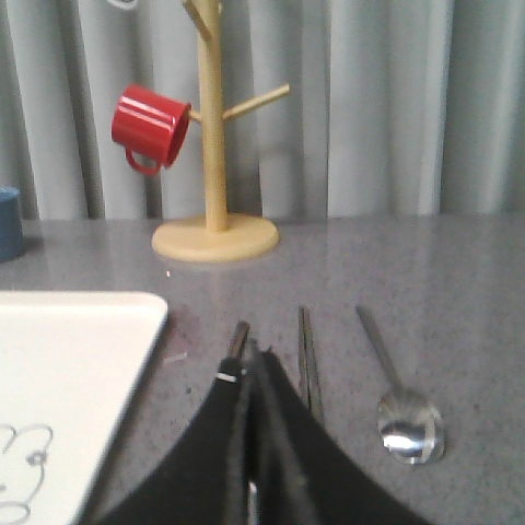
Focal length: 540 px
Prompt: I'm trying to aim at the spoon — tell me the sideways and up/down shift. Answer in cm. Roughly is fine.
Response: right 9 and down 13

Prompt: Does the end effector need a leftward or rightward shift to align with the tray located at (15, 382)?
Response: left

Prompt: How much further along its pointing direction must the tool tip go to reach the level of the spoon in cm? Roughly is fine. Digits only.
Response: 16

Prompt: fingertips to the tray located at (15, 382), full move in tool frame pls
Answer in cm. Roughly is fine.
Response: left 16, down 14 and forward 21

